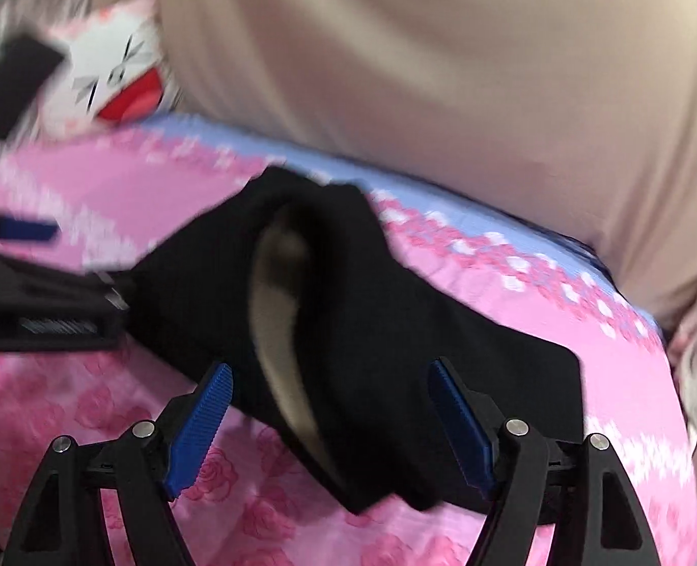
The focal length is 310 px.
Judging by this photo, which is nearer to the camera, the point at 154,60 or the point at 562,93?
the point at 562,93

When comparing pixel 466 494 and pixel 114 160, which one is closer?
pixel 466 494

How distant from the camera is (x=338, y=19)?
32.3cm

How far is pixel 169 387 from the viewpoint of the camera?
0.177 meters

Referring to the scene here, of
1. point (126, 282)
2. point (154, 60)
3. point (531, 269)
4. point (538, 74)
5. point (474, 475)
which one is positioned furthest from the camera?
point (154, 60)

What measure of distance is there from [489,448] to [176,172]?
52.6 centimetres

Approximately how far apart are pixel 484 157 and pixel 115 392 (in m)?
0.500

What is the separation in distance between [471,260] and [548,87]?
0.267 meters

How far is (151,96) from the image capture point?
0.516 metres

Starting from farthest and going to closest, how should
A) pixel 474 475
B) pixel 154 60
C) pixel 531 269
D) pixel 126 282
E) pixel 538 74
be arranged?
pixel 154 60 → pixel 531 269 → pixel 538 74 → pixel 126 282 → pixel 474 475

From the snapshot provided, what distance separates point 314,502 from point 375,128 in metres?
0.474

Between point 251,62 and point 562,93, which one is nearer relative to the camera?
point 562,93

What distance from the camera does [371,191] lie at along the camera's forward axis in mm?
493

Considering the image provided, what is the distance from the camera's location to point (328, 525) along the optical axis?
0.445 feet

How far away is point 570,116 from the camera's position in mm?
300

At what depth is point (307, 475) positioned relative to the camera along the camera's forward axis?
157 millimetres

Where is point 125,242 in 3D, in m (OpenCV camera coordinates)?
(-0.240, -0.045, 0.275)

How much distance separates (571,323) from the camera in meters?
0.335

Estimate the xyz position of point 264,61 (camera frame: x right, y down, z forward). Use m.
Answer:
(-0.140, -0.390, 0.435)

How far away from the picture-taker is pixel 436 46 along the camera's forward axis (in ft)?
1.018

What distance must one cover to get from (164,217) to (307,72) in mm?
312

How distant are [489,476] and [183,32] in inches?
31.16

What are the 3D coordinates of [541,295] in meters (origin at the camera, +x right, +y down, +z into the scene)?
(0.262, 0.017, 0.366)
